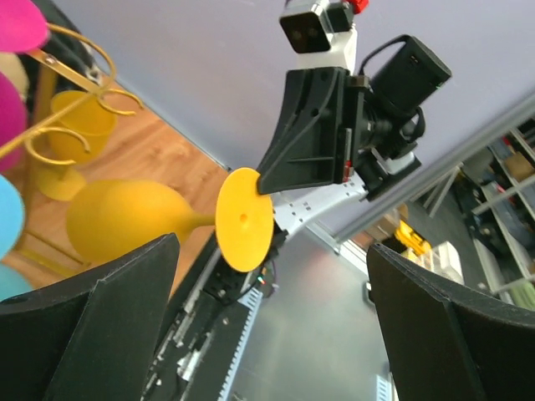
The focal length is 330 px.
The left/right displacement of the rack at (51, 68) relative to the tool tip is 171 millimeters left.
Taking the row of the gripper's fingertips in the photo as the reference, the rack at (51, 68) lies above it.
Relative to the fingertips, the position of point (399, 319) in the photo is lower.
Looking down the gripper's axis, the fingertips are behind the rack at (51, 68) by 150 millimeters.
